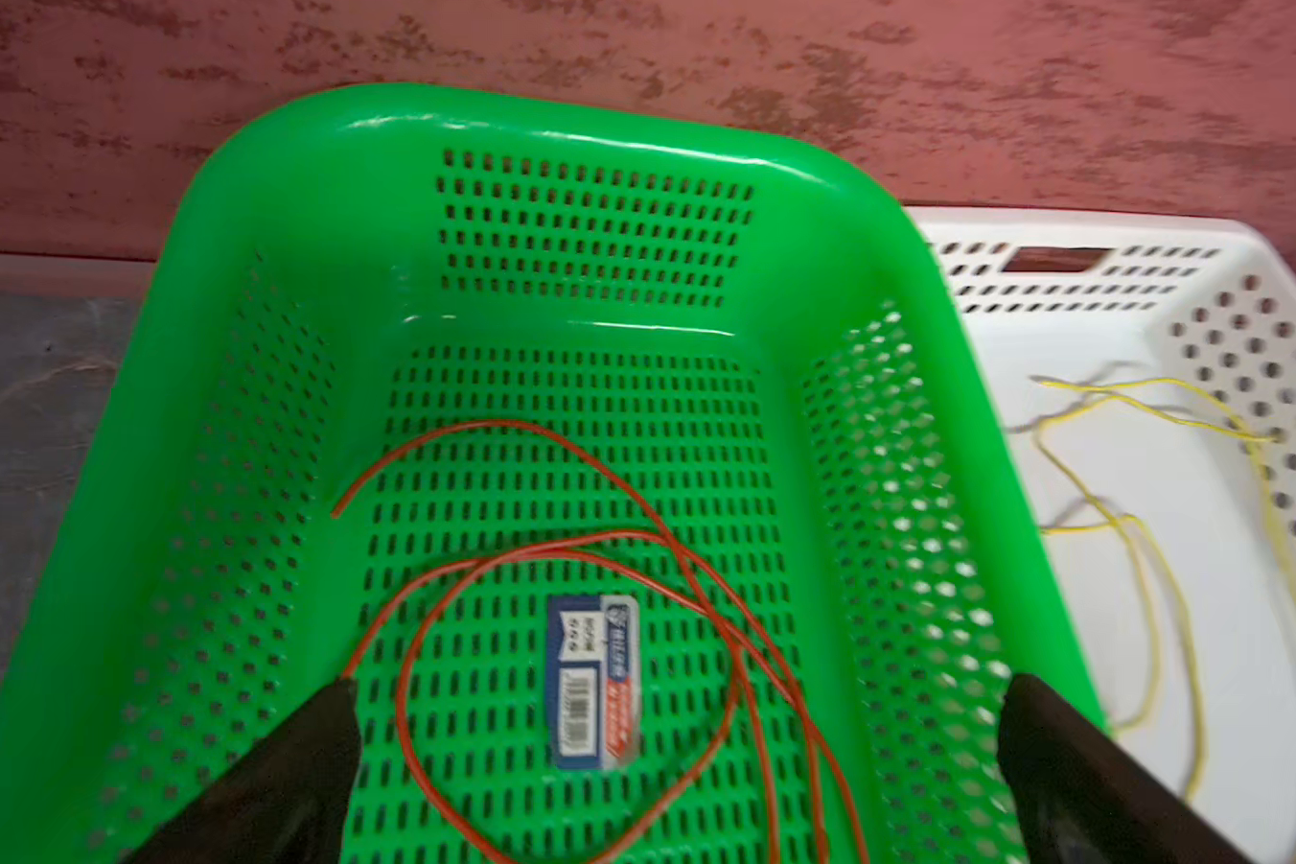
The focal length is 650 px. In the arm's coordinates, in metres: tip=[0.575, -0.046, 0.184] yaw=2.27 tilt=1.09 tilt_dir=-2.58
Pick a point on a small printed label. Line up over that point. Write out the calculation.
Small printed label: at (593, 680)
Going straight down, the gripper lands at: (566, 776)
Gap right in the picture ~ 0.008 m
Gap up in the picture ~ 0.028 m
Picture right, in the arm's axes = (cos(yaw), sin(yaw)) = (cos(2.27), sin(2.27)) = (-0.644, 0.765)
Picture up, in the arm's axes = (-sin(yaw), cos(yaw)) = (-0.765, -0.644)
Move = gap right * picture right + gap up * picture up = 0.008 * (-0.644, 0.765) + 0.028 * (-0.765, -0.644) = (-0.027, -0.012) m
New position = tip + move = (0.575, -0.046) + (-0.027, -0.012) = (0.548, -0.058) m
Length of the move = sqrt((-0.027)**2 + (-0.012)**2) = 0.030 m
Lined up already (within 0.02 m)? 0.030 >= 0.02, so no
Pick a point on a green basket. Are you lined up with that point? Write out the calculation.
Green basket: at (563, 120)
Going straight down, the gripper lands at: (566, 776)
Gap right in the picture ~ -0.030 m
Gap up in the picture ~ 0.198 m
Picture right, in the arm's axes = (cos(yaw), sin(yaw)) = (cos(2.27), sin(2.27)) = (-0.644, 0.765)
Picture up, in the arm's axes = (-sin(yaw), cos(yaw)) = (-0.765, -0.644)
Move = gap right * picture right + gap up * picture up = -0.030 * (-0.644, 0.765) + 0.198 * (-0.765, -0.644) = (-0.132, -0.150) m
New position = tip + move = (0.575, -0.046) + (-0.132, -0.150) = (0.443, -0.196) m
Length of the move = sqrt((-0.132)**2 + (-0.150)**2) = 0.200 m
Lined up (within 0.02 m)? 0.200 >= 0.02, so no
